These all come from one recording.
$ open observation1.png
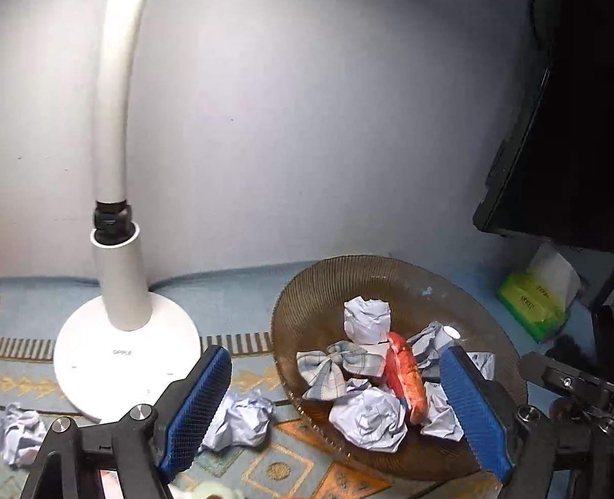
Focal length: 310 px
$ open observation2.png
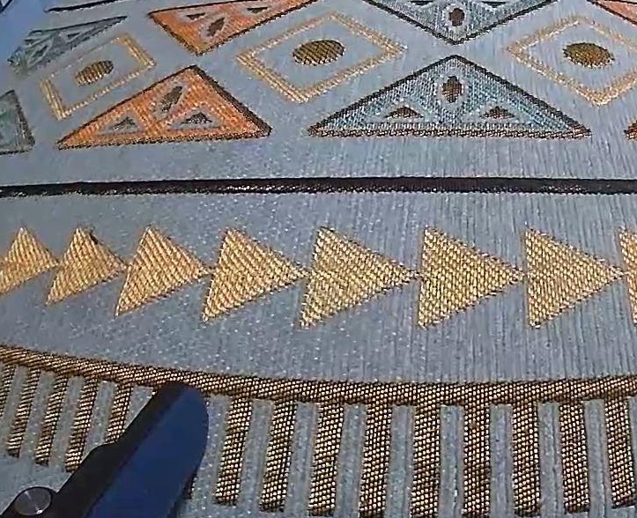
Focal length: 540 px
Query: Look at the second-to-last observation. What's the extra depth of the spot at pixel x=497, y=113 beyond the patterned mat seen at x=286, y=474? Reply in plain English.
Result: by 140 millimetres
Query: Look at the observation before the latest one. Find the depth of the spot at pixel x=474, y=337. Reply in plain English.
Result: It's 318 millimetres away.
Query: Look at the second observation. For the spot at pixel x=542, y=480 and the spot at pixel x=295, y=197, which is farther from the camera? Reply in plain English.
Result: The farther one is the spot at pixel x=295, y=197.
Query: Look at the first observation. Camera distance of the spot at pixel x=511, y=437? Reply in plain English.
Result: Roughly 57 millimetres.
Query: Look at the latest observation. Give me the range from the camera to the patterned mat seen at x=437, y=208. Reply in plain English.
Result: Depth: 142 millimetres.
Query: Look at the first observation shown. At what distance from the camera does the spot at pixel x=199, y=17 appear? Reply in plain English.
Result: It's roughly 203 millimetres from the lens.
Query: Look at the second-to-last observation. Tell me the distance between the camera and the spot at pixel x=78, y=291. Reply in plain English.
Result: 297 millimetres or so.
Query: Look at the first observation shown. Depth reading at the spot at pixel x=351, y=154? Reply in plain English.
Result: Roughly 331 millimetres from the viewpoint.
